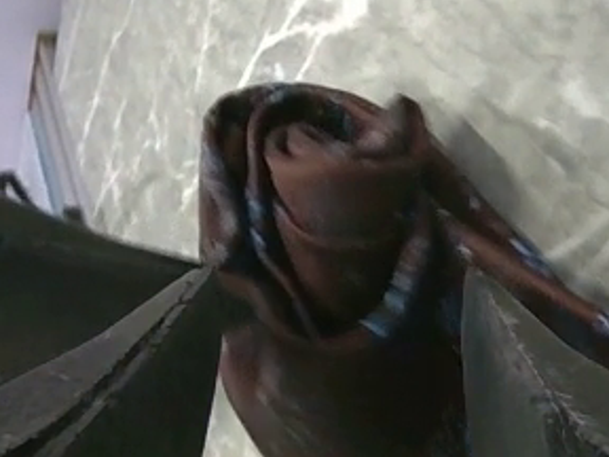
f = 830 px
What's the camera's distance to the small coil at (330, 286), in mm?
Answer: It's about 172 mm away.
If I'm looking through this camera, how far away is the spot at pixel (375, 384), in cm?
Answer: The spot at pixel (375, 384) sits about 17.4 cm away.
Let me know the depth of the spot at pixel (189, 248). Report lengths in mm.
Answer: Around 365 mm.
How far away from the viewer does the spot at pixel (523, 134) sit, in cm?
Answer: About 16.9 cm from the camera.
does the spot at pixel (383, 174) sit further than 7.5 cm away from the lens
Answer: yes
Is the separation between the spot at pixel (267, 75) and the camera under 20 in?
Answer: yes
